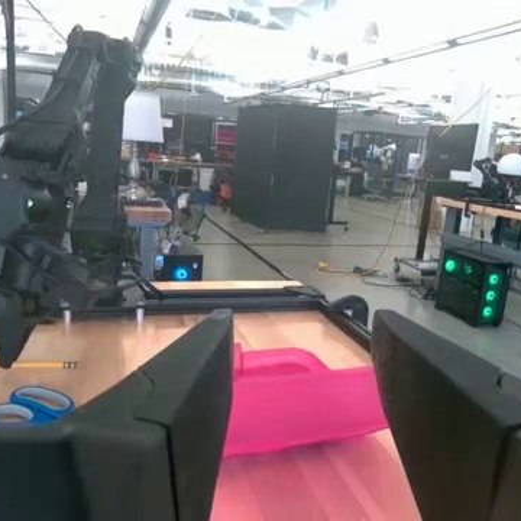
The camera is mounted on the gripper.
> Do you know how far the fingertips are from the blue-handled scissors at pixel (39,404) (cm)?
42.1
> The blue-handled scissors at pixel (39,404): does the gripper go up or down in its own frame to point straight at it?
down
